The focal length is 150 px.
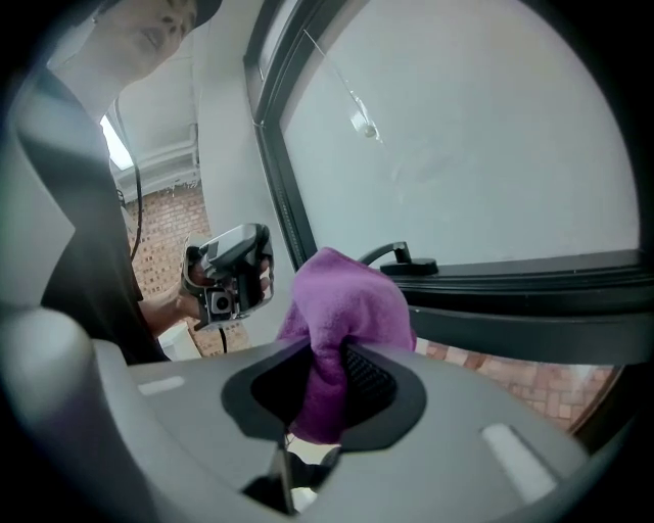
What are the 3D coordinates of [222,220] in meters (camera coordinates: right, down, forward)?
(-0.440, -0.164, 0.558)

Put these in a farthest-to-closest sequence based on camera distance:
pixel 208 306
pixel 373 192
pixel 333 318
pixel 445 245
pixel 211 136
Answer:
pixel 211 136
pixel 373 192
pixel 445 245
pixel 208 306
pixel 333 318

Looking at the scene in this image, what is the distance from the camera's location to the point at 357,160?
34.1 cm

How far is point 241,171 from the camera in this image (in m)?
0.602

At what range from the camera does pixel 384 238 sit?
0.349 metres

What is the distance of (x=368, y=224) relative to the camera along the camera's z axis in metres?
0.377

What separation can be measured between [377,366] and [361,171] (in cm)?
39.1

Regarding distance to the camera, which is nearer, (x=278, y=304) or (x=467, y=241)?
(x=467, y=241)

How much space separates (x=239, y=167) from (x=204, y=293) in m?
0.687

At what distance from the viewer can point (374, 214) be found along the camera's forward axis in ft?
1.160

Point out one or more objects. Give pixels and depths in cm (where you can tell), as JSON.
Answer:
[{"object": "rail", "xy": [530, 313]}, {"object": "cloth", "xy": [342, 305], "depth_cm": 9.5}]

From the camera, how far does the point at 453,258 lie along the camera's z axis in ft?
0.765

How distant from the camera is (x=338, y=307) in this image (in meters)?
0.095

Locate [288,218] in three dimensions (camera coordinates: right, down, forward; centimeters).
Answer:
(-15.5, -16.4, 58.5)

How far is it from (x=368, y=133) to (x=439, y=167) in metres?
0.182

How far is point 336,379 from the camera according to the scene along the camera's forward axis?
8.6 cm

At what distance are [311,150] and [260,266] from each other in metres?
0.477
